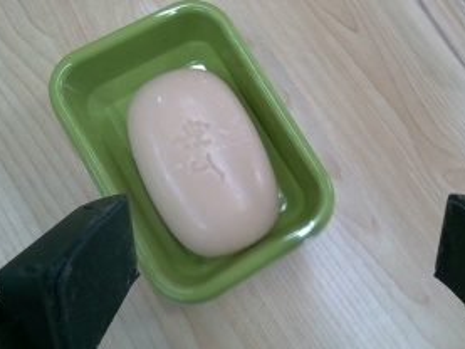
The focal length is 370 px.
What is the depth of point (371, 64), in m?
0.22
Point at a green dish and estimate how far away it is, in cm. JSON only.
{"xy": [187, 37], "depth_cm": 18.3}
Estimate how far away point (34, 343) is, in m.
0.06
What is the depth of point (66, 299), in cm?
6.5
